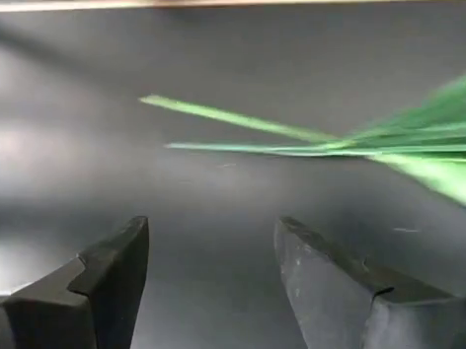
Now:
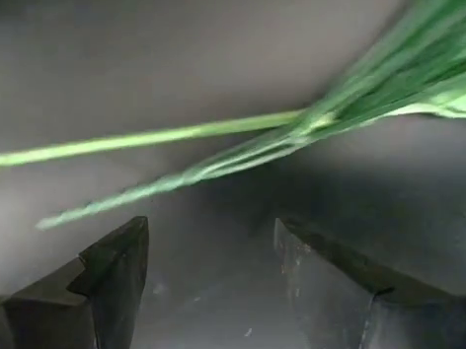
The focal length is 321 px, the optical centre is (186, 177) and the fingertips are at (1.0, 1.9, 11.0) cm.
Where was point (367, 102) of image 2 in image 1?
[378, 142]
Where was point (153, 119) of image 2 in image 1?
[255, 113]
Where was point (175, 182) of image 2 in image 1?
[250, 148]
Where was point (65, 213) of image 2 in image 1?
[187, 143]
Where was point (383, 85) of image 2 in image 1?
[395, 135]
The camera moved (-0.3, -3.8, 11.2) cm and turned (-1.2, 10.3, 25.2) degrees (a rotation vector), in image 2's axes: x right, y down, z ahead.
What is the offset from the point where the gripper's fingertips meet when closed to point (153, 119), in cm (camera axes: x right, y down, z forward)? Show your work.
Same point in image 1: (255, 113)
Lens distortion: small
With the camera's turn undone = (255, 113) rotated by (1.2, -10.3, -25.2) degrees = (164, 96)
Shift in y = 96 - 119 = -23 px
Pixels from centre = 96 - 177 = -81 px
Depth = (focal length * move down - pixels from centre * move ahead) / shift = (321 * (-3.8) - (-81) * 11.2) / (-23) = (-1219.8 - (-907.2)) / (-23) = -312.6 / (-23) = 13.6 cm
Right of the camera = (x - centre x) * depth / focal length = (153 - 186) * 13.6 / 321 = -1.4 cm
Down from the camera = (y - centre y) * depth / focal length = (119 - 177) * 13.6 / 321 = -2.5 cm
Offset = (right, down, depth) - fingertips = (-1.4, -2.5, 13.6) - (1.0, 1.9, 11.0) = (-2.4, -4.4, 2.6) cm
Would closing now pinch that exact spot? no
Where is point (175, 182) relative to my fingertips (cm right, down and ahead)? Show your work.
Same point in image 1: (250, 148)
Lens distortion: small
With the camera's turn undone = (250, 148) rotated by (1.2, -10.3, -25.2) degrees = (174, 130)
Shift in y = 130 - 182 = -52 px
Pixels from centre = 130 - 177 = -47 px
Depth = (focal length * move down - pixels from centre * move ahead) / shift = (321 * (-3.8) - (-47) * 11.2) / (-52) = (-1219.8 - (-526.4)) / (-52) = -693.4 / (-52) = 13.3 cm
Right of the camera = (x - centre x) * depth / focal length = (175 - 186) * 13.3 / 321 = -0.5 cm
Down from the camera = (y - centre y) * depth / focal length = (182 - 177) * 13.3 / 321 = 0.2 cm
Offset = (right, down, depth) - fingertips = (-0.5, 0.2, 13.3) - (1.0, 1.9, 11.0) = (-1.5, -1.7, 2.3) cm
Would closing now pinch that exact spot? no
